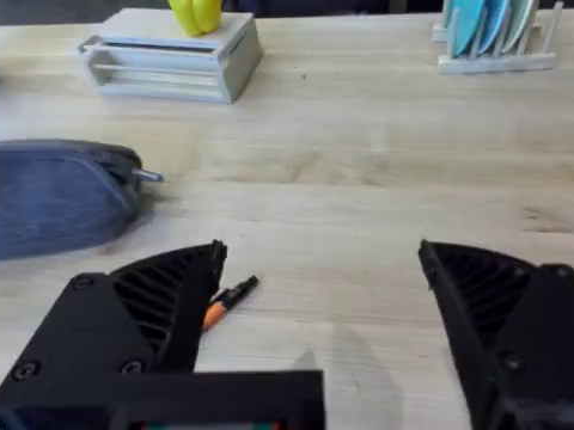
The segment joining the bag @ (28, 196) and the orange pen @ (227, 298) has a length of 19.2 cm.
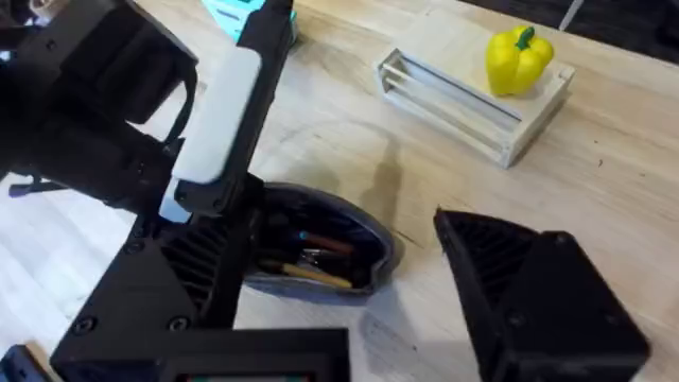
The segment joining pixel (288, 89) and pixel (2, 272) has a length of 49.9 cm.
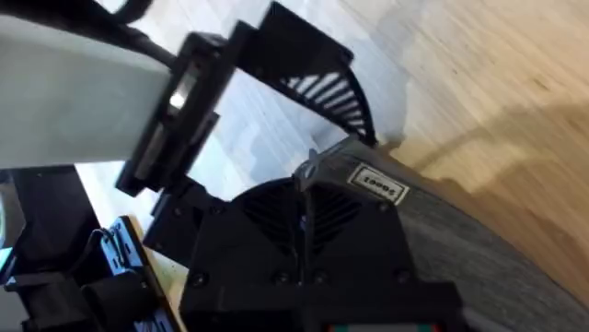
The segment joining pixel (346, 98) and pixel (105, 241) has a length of 43.0 cm.
